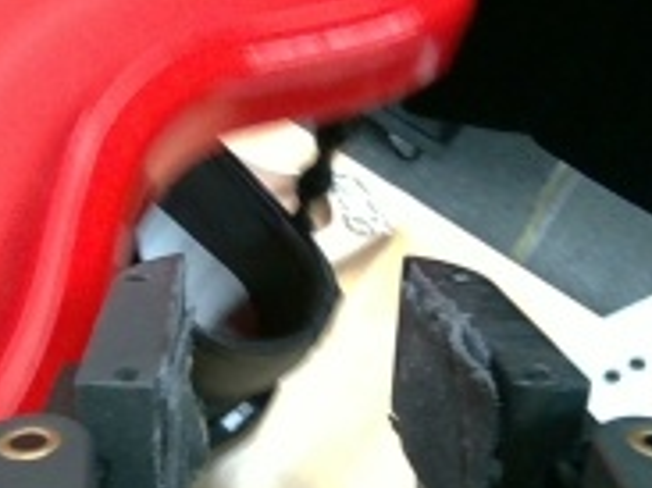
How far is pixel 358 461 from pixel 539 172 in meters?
1.430

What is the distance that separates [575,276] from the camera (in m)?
1.633

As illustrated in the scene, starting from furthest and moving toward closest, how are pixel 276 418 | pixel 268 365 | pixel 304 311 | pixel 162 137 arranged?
pixel 276 418
pixel 304 311
pixel 268 365
pixel 162 137

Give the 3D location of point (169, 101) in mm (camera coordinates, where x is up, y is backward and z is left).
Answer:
(27, -149, 31)

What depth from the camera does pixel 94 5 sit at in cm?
18.7

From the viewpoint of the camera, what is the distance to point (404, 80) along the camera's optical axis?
0.187 metres

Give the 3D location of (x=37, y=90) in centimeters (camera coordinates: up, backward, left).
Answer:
(3.6, -17.6, 6.7)

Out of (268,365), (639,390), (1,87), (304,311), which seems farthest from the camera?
(304,311)

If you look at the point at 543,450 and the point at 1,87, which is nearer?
the point at 543,450

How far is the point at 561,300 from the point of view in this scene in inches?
24.05

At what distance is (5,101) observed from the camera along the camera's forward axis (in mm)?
173

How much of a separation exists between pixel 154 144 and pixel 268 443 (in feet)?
1.108

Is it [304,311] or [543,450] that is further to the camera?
[304,311]

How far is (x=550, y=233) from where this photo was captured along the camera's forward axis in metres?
1.687

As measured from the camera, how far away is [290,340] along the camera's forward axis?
0.286m

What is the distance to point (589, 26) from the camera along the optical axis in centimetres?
125.4

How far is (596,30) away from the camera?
1249mm

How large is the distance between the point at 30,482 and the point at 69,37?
0.468 feet

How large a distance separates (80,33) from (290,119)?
57mm

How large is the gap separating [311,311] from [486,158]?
1.532m

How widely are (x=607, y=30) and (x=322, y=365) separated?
36.36 inches

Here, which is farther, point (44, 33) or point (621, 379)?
point (621, 379)

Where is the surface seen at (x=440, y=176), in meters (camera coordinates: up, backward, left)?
(0.139, -1.696, -0.231)
